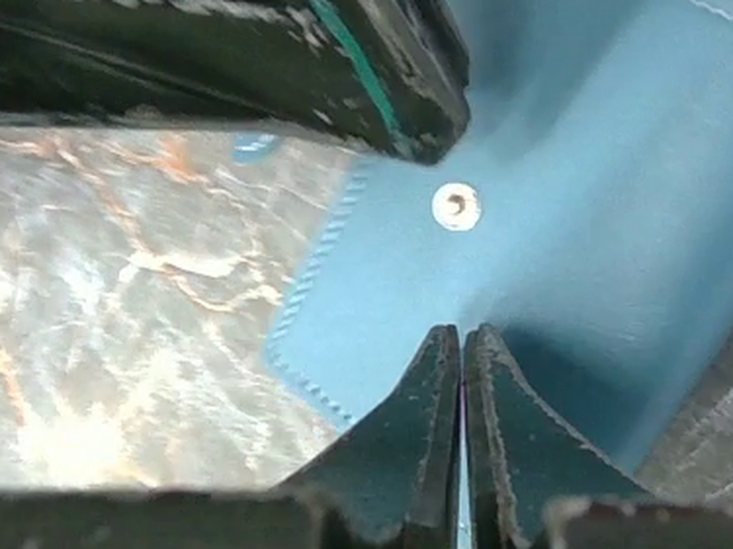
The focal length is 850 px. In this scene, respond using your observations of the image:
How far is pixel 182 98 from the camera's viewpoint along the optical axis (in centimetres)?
12.4

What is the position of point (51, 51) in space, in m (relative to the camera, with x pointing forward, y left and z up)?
(0.116, 0.041, 0.029)

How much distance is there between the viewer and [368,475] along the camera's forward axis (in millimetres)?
84

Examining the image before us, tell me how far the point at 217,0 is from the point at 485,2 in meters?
0.055

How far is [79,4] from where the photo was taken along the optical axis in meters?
0.111

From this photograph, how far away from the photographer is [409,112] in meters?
0.128

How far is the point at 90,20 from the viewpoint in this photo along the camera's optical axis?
11.3cm

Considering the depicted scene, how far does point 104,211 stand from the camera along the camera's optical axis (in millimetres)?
229

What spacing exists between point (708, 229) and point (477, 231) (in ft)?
0.132

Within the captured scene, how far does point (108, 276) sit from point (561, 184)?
0.438 ft

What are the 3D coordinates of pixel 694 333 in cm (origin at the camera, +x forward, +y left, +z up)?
(13.1, -5.3, -0.9)

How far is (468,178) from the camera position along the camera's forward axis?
150mm

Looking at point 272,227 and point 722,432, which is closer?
point 722,432

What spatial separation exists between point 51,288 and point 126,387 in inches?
1.53

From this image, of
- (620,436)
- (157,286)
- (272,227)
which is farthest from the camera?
(157,286)

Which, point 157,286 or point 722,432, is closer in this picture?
point 722,432

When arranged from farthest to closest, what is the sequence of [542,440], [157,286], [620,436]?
[157,286] → [620,436] → [542,440]

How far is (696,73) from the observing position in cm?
12.7

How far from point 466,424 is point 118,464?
14.4 centimetres

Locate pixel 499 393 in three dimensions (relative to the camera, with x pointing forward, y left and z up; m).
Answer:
(0.108, -0.017, -0.015)

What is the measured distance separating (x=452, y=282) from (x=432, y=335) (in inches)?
0.71

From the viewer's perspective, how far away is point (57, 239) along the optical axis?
0.240 metres

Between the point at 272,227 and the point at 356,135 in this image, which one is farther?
the point at 272,227
